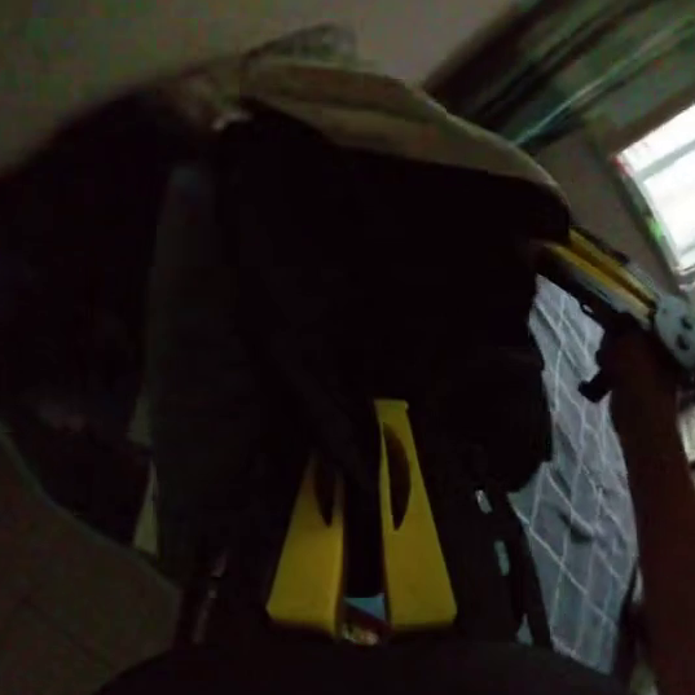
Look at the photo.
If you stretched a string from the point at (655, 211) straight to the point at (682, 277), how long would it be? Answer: ~0.49 metres
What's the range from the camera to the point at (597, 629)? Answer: Roughly 0.76 metres from the viewpoint.
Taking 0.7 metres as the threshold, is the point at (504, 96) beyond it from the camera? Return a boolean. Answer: True
